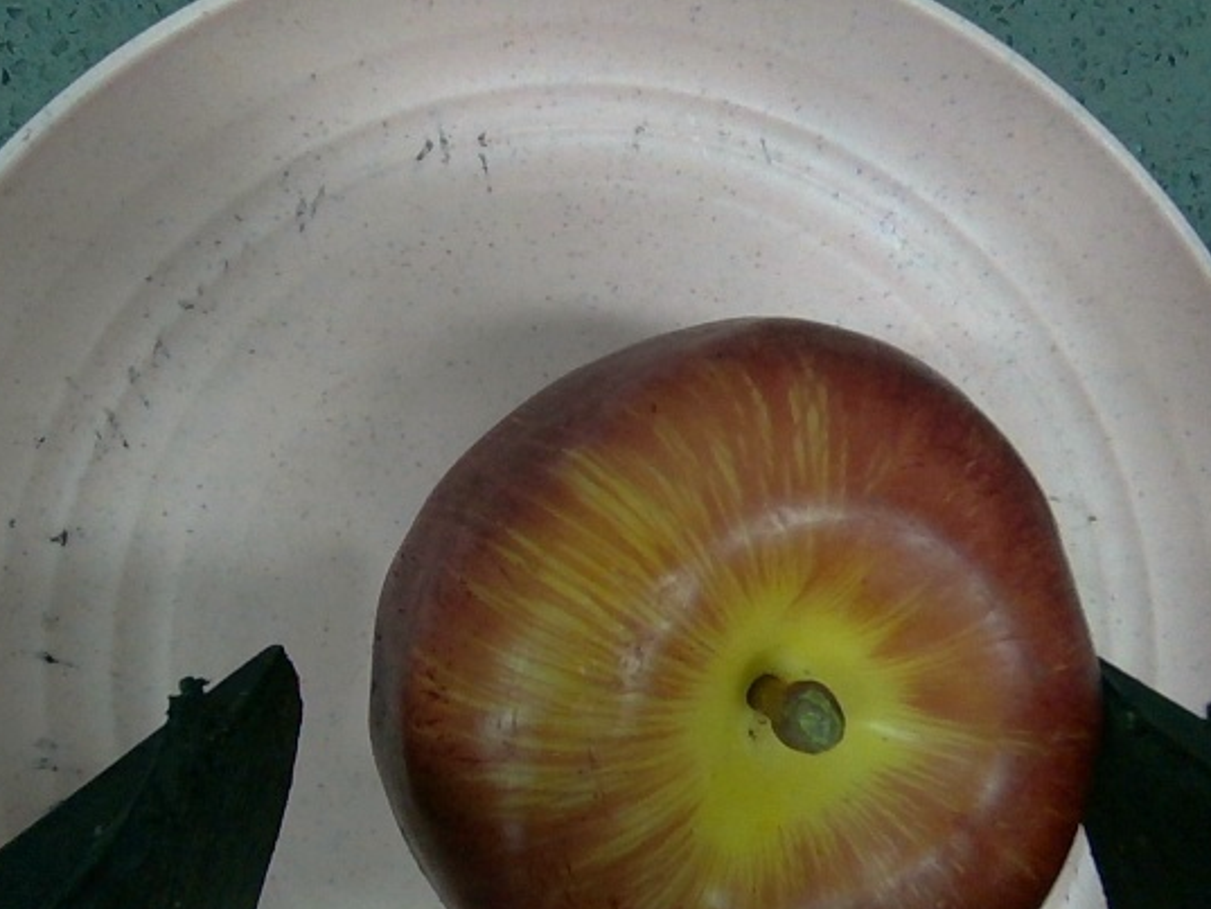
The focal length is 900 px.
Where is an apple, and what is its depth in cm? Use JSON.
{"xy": [734, 666], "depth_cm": 7.8}
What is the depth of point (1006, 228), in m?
0.153
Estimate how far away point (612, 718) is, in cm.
7.6
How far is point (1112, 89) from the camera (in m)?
0.185
